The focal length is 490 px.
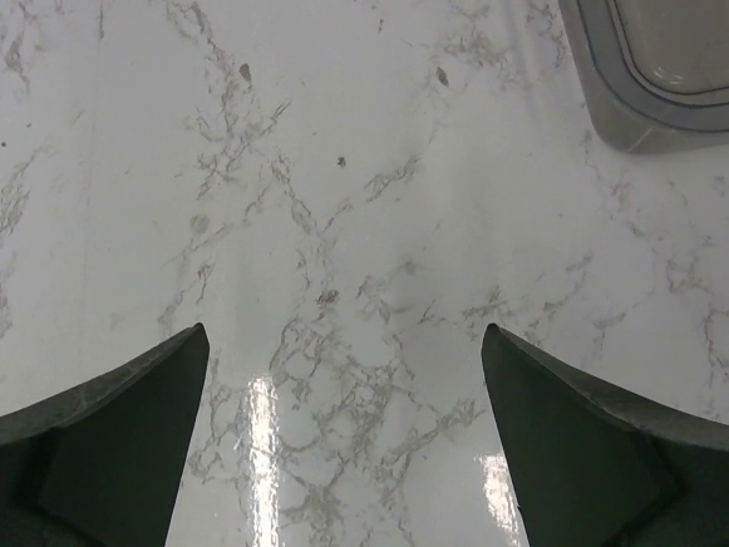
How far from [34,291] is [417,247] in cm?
25.0

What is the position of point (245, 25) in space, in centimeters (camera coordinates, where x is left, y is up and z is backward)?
(8.1, 16.8, -32.8)

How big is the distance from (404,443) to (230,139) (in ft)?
0.698

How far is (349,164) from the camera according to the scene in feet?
0.972

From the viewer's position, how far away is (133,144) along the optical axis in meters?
0.323

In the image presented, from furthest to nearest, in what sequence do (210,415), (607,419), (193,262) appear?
1. (193,262)
2. (210,415)
3. (607,419)

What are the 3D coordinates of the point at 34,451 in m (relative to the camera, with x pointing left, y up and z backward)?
(0.047, -0.025, -0.068)

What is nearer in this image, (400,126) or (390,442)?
(390,442)

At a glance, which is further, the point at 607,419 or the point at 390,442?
the point at 390,442

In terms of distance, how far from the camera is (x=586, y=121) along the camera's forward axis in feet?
0.919

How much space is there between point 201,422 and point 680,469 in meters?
0.261

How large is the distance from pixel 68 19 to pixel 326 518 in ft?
1.275

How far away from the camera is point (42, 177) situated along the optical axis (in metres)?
0.329

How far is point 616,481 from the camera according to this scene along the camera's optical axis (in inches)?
3.07

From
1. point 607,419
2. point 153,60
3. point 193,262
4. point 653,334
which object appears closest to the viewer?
point 607,419

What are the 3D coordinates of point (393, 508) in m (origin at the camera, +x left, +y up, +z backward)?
(-0.015, -0.122, -0.255)

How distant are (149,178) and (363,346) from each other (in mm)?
179

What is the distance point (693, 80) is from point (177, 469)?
1.034ft

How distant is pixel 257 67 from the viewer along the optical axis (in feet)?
1.050

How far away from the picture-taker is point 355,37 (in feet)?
1.029

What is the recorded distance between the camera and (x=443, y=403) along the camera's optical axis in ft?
0.858

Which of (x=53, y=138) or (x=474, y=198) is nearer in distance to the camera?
(x=474, y=198)

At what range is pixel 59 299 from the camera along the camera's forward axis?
1.013ft
